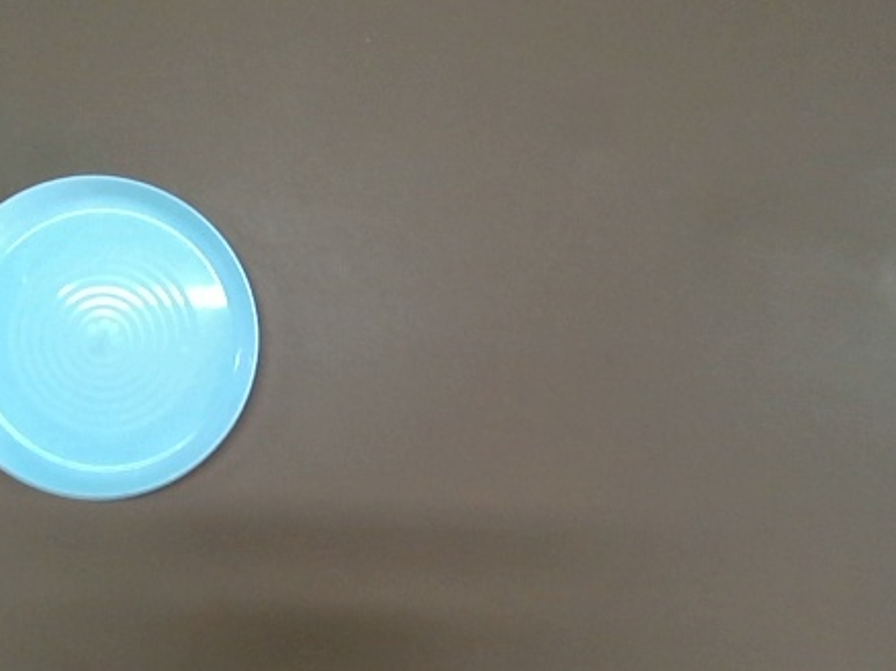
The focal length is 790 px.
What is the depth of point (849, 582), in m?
0.50
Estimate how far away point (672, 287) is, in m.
0.49
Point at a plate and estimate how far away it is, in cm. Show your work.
Pixel: (99, 330)
Edges: (96, 176), (96, 498)
Size in pixels = 498 - 176 = 322 px
Physical size: about 18.7 cm
Distance from the camera = focal length * physical size / size in pixels = 790 * 18.7 / 322 = 45.9 cm
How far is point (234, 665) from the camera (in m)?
0.48
